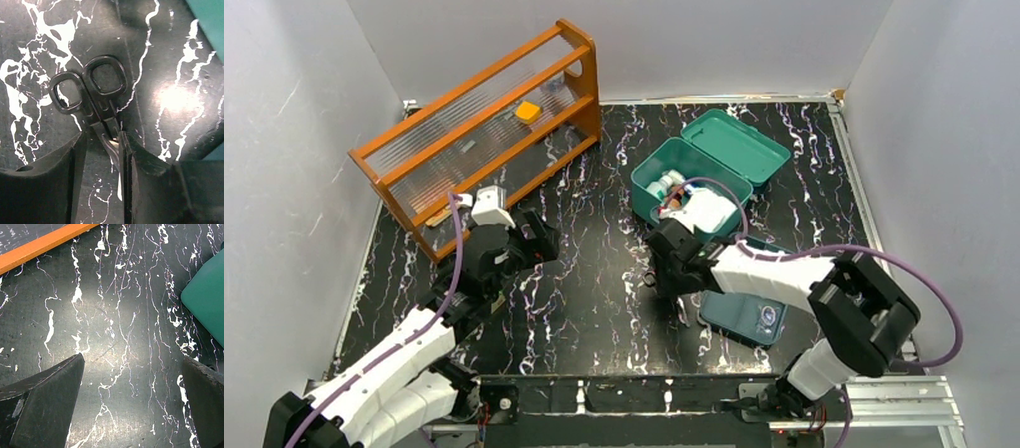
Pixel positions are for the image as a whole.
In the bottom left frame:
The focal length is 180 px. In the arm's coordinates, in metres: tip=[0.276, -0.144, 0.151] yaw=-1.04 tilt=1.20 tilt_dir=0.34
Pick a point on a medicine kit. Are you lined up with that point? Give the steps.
Medicine kit: pixel (221, 303)
Spot straight below the gripper: (91, 373)
Gap right in the image ≈ 0.198 m
Gap up in the image ≈ 0.122 m
Image right, in the arm's axes = (cos(yaw), sin(yaw)) = (cos(-1.04), sin(-1.04)) = (0.506, -0.862)
Image up, in the arm's axes = (-sin(yaw), cos(yaw)) = (0.862, 0.506)
Move = gap right × image right + gap up × image up = 0.198 × (0.506, -0.862) + 0.122 × (0.862, 0.506) = (0.205, -0.109) m
New position = tip + move = (0.276, -0.144) + (0.205, -0.109) = (0.481, -0.253) m
Length of the move = √(0.205² + (-0.109)²) = 0.232 m
Lined up (within 0.02 m)? 0.232 ≥ 0.02, so no
